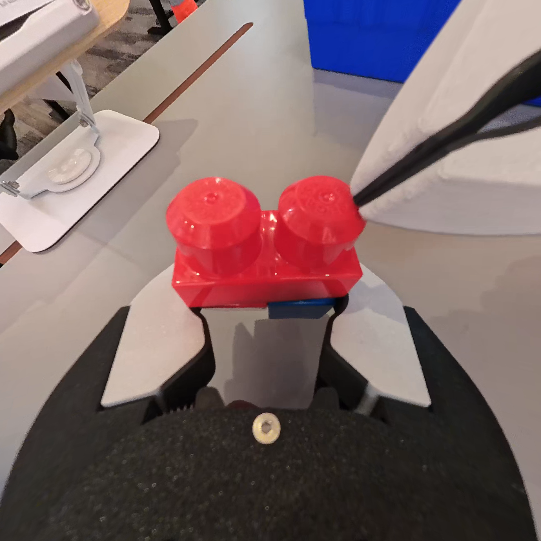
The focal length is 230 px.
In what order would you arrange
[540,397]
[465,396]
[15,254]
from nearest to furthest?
1. [465,396]
2. [540,397]
3. [15,254]

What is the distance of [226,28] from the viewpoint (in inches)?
16.05

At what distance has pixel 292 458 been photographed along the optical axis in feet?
0.147

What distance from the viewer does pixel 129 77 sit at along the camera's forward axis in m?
0.403

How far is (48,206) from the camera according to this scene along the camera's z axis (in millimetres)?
296

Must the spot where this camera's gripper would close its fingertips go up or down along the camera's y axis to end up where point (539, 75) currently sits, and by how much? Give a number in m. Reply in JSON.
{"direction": "up", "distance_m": 0.024}

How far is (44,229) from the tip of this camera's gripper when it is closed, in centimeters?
31.3

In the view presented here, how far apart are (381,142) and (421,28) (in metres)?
0.287

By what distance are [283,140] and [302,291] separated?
24.5cm

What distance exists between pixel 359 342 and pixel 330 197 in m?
0.046

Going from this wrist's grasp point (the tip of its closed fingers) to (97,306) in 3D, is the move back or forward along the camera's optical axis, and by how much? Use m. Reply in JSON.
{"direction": "forward", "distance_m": 0.082}

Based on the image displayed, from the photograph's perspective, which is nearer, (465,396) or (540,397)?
(465,396)

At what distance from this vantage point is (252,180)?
0.830 feet

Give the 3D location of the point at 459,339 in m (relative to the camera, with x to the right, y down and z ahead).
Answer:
(0.131, 0.048, 0.157)

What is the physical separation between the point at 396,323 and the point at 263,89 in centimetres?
36.2

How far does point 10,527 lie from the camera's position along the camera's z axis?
40 mm

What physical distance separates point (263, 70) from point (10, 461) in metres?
0.513

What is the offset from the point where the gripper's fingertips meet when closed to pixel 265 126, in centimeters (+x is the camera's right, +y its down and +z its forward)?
(-0.5, -17.1, 14.1)

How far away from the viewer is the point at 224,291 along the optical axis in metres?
0.078

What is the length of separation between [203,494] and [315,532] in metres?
0.020

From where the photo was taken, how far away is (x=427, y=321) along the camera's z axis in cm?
16.6

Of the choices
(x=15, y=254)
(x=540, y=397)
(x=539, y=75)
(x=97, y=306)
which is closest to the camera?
(x=539, y=75)

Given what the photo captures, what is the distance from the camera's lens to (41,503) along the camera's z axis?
0.042 meters

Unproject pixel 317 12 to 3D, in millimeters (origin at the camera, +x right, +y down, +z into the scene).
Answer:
(52, -288, 253)

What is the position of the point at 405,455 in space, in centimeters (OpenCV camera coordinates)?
(2.7, 3.7, 4.5)

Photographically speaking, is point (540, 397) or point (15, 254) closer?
point (540, 397)
